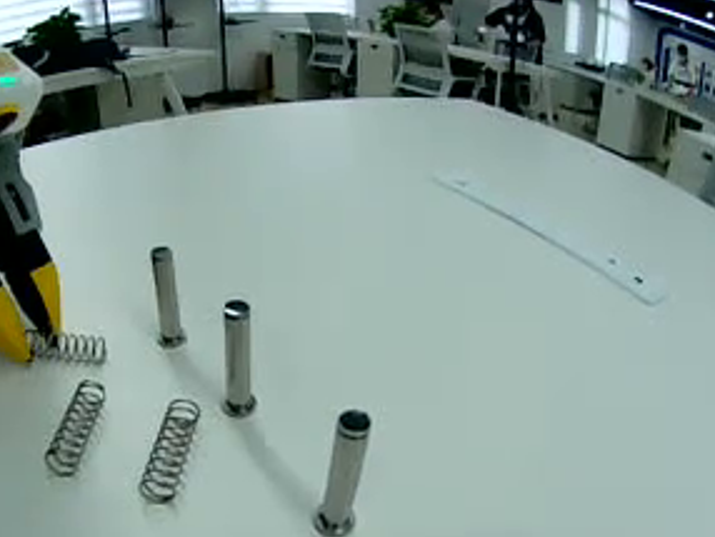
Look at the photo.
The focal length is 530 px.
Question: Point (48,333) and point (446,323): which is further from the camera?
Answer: That would be point (446,323).

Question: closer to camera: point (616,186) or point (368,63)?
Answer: Point (616,186) is closer.

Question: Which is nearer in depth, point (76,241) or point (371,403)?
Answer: Point (371,403) sits closer.

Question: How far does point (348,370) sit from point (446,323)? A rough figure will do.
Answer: My estimate is 88 mm.

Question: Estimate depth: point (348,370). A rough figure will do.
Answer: Roughly 292 mm.

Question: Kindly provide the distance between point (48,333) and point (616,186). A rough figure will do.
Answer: About 813 mm apart.

